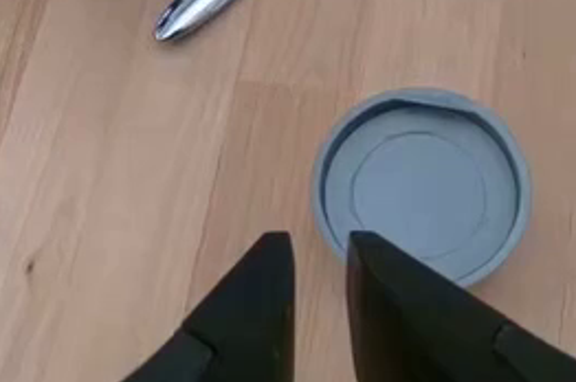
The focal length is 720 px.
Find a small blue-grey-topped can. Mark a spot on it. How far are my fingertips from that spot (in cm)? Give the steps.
Where the fingertips would meet: at (329, 273), depth ~ 10.9 cm
Small blue-grey-topped can: at (421, 181), depth ~ 22.1 cm
Forward = object depth - fingertip depth = 22.1 - 10.9 = 11.2 cm
Right of the fingertips ~ 3.9 cm
Down from the fingertips ~ -0.9 cm
Distance = sqrt(forward**2 + right**2 + down**2) = sqrt(11.2**2 + 3.9**2 + (-0.9)**2) = 11.9 cm
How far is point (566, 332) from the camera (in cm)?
22.1
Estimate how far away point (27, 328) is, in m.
0.265
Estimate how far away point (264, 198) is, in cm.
25.9
